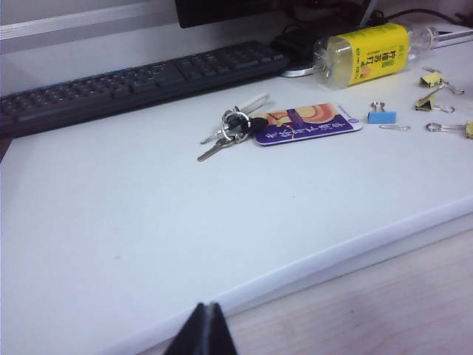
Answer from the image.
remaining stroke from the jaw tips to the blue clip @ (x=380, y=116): 27.2cm
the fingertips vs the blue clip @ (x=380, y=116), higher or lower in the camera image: Lower
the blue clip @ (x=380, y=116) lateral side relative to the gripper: Right
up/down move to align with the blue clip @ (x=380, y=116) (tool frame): Down by 3.3cm
